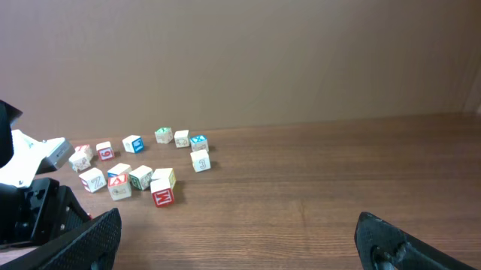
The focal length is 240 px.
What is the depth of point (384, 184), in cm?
38.1
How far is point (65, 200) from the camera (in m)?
0.279
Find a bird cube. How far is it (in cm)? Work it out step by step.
Pixel: (92, 178)
Edge pixels: (88, 170), (97, 189)
Size in the image = √((97 - 88)² + (189 - 170)²) = 21 px
Physical size ≈ 3.9 cm
Distance = focal length · physical size / size in the image = 240 · 3.9 / 21 = 44.6 cm
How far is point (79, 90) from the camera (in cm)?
61.0
